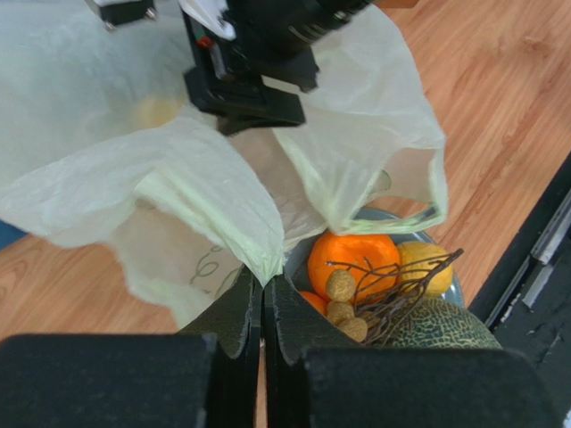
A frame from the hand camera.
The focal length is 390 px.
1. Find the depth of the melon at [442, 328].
30.1 centimetres.
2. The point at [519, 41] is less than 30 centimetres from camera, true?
No.
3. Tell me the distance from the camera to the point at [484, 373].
3.2 centimetres.
